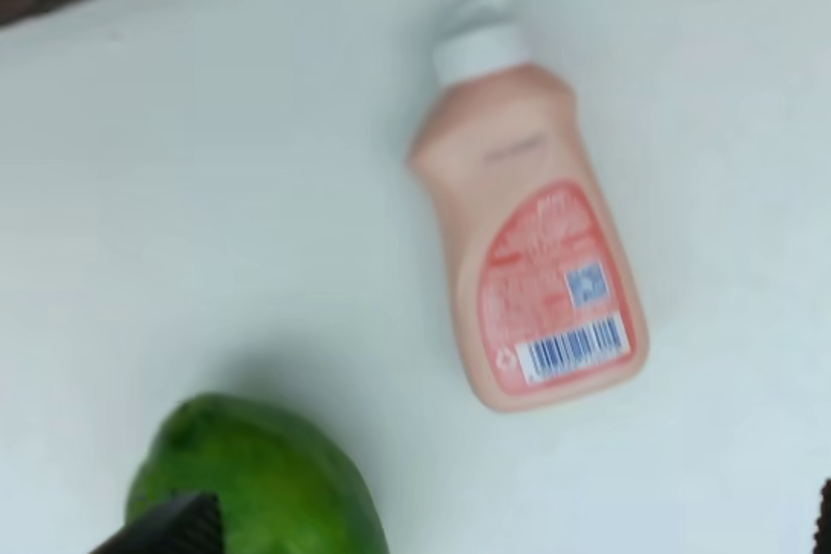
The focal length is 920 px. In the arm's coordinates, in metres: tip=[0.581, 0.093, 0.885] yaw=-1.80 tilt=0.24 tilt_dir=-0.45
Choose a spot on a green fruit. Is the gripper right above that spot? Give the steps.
Green fruit: pixel (302, 531)
Going straight down, the gripper lands at: (479, 318)
Offset right in the image ≈ -0.045 m
Offset up in the image ≈ -0.048 m
Image right, in the arm's axes = (cos(yaw), sin(yaw)) = (cos(-1.80), sin(-1.80)) = (-0.227, -0.974)
Image up, in the arm's axes = (-sin(yaw), cos(yaw)) = (0.974, -0.227)
Move = offset right × image right + offset up × image up = -0.045 × (-0.227, -0.974) + (-0.048) × (0.974, -0.227) = (-0.037, 0.055) m
New position = tip + move = (0.581, 0.093) + (-0.037, 0.055) = (0.544, 0.148) m
Length of the move = √((-0.037)² + 0.055²) = 0.066 m
Lined up (within 0.02 m)? 0.066 ≥ 0.02, so no
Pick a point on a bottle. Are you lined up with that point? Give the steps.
Bottle: pixel (551, 327)
Going straight down, the gripper lands at: (479, 318)
Offset right in the image ≈ 0.019 m
Offset up in the image ≈ -0.002 m
Image right, in the arm's axes = (cos(yaw), sin(yaw)) = (cos(-1.80), sin(-1.80)) = (-0.227, -0.974)
Image up, in the arm's axes = (-sin(yaw), cos(yaw)) = (0.974, -0.227)
Move = offset right × image right + offset up × image up = 0.019 × (-0.227, -0.974) + (-0.002) × (0.974, -0.227) = (-0.006, -0.018) m
New position = tip + move = (0.581, 0.093) + (-0.006, -0.018) = (0.575, 0.075) m
Length of the move = √((-0.006)² + (-0.018)²) = 0.019 m
Lined up (within 0.02 m)? 0.019 < 0.02, so yes
